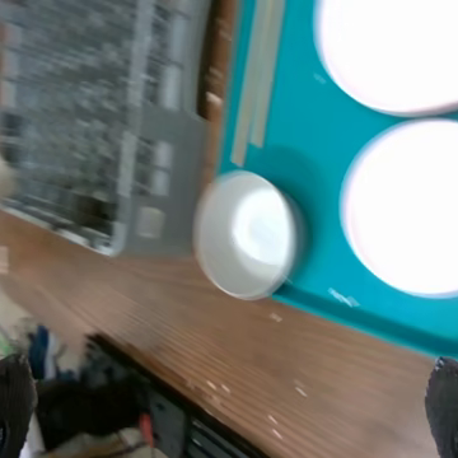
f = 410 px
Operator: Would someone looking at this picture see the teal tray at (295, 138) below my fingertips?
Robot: No.
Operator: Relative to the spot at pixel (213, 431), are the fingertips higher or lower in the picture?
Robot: Higher.
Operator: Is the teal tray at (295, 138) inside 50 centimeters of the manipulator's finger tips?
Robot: Yes.
